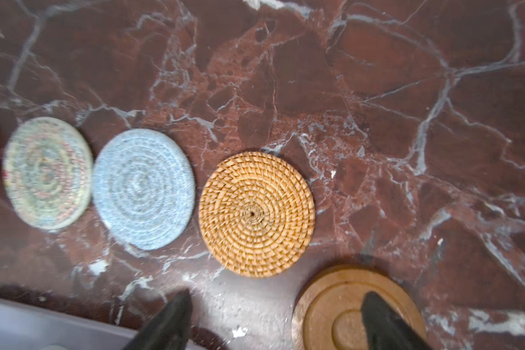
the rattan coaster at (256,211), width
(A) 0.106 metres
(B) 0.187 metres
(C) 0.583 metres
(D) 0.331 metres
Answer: A
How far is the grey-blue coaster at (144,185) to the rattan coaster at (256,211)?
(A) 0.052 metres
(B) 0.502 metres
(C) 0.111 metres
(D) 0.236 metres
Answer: C
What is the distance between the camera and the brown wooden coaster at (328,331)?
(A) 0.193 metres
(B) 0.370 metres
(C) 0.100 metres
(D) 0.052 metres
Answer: A
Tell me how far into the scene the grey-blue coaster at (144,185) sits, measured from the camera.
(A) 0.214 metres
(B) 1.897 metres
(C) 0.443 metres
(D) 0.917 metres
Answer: A
